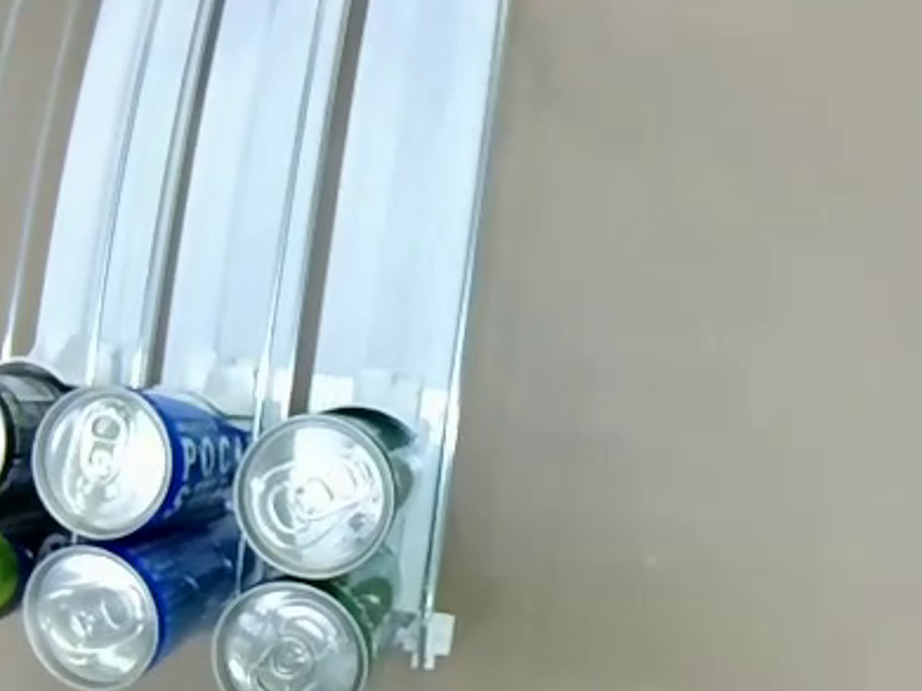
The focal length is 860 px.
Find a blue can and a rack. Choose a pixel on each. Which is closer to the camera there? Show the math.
Blue can: pixel (112, 607), depth ≈ 27.3 cm
Rack: pixel (189, 277), depth ≈ 40.5 cm
Compare the depths: 27.3 < 40.5
Closer to the camera: blue can
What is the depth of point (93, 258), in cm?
40.9
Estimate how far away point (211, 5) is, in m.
0.399
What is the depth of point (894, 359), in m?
0.388
